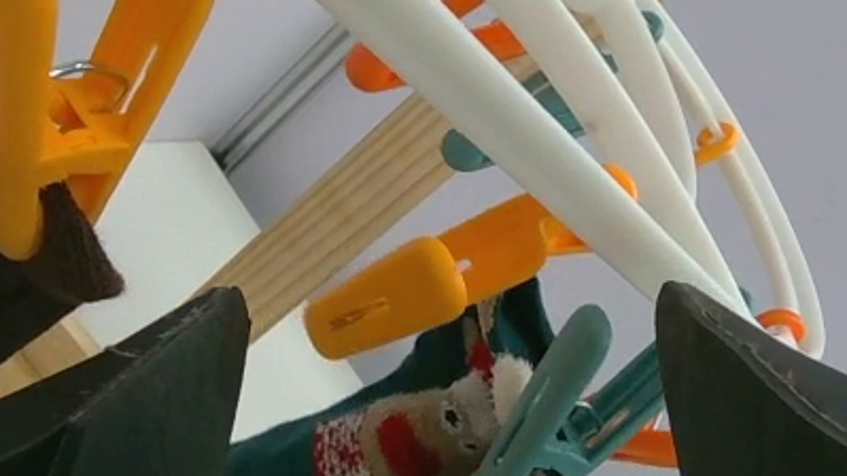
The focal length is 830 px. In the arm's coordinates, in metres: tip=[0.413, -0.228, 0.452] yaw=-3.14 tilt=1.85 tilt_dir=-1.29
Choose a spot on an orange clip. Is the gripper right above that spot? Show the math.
Orange clip: pixel (423, 283)
Spot straight below the gripper: (447, 305)
Offset right in the picture ≈ 0.000 m
Offset up in the picture ≈ 0.017 m
Picture right, in the arm's axes = (cos(yaw), sin(yaw)) = (cos(-3.14), sin(-3.14)) = (-1.000, -0.002)
Picture up, in the arm's axes = (-sin(yaw), cos(yaw)) = (0.002, -1.000)
Move = offset right × picture right + offset up × picture up = 0.000 × (-1.000, -0.002) + 0.017 × (0.002, -1.000) = (0.000, -0.017) m
New position = tip + move = (0.413, -0.228) + (0.000, -0.017) = (0.413, -0.245) m
Length of the move = √(0.000² + (-0.017)²) = 0.017 m
Lined up (within 0.02 m)? 0.017 < 0.02, so yes
